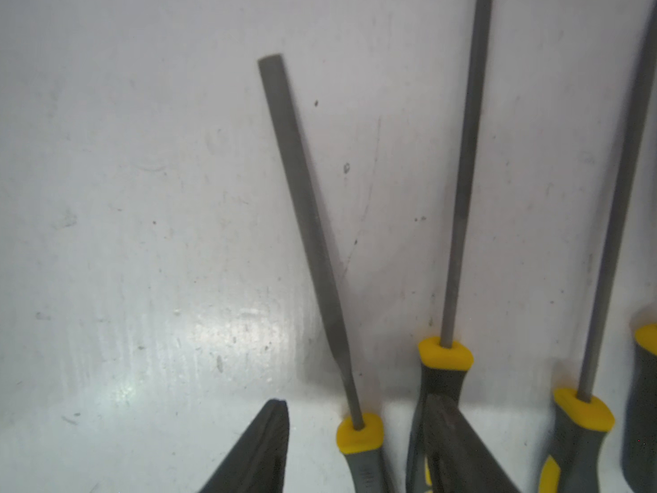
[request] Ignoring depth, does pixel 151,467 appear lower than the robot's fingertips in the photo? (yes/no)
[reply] yes
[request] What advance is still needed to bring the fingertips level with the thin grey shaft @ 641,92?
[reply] 30 mm
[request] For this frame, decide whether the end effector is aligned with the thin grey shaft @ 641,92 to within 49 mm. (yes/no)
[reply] no
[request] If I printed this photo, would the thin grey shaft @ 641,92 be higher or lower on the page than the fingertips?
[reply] higher
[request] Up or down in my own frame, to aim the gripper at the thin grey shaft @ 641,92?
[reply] up
